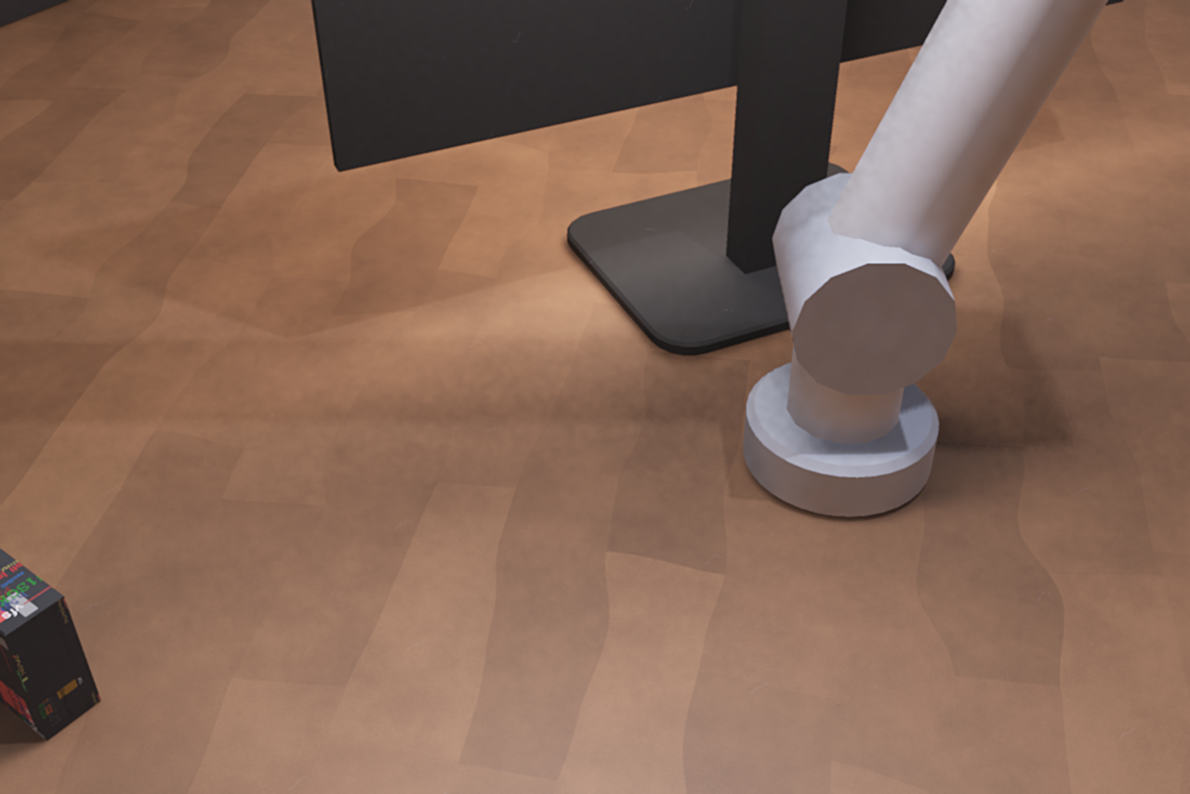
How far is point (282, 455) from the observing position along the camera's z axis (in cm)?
73.6

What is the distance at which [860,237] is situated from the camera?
62.1cm

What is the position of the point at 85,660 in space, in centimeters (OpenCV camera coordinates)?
(-22.2, 11.5, 58.4)

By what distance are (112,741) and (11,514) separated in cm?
17.2

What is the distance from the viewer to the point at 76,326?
0.83 metres

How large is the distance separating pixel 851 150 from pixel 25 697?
69.5 centimetres

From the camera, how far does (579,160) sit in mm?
1001

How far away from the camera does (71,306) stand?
0.85m

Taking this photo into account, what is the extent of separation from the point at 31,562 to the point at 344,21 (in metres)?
0.31

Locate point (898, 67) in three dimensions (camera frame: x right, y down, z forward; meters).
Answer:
(0.255, -0.277, 1.127)

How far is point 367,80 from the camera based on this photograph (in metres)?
0.70

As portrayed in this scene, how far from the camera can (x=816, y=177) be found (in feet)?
2.75

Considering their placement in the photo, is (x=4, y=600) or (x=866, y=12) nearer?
(x=4, y=600)

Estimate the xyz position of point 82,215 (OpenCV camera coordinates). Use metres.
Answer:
(-0.360, -0.128, 0.940)

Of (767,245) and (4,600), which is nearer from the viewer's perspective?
(4,600)

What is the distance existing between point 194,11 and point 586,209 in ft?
1.67

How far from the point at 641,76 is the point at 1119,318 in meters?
0.34

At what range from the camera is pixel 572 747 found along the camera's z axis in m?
0.58

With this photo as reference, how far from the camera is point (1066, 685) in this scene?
60.7 centimetres

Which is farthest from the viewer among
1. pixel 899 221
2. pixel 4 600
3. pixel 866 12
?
pixel 866 12

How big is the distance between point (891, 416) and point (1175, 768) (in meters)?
0.21

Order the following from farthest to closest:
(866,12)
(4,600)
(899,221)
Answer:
(866,12) → (899,221) → (4,600)
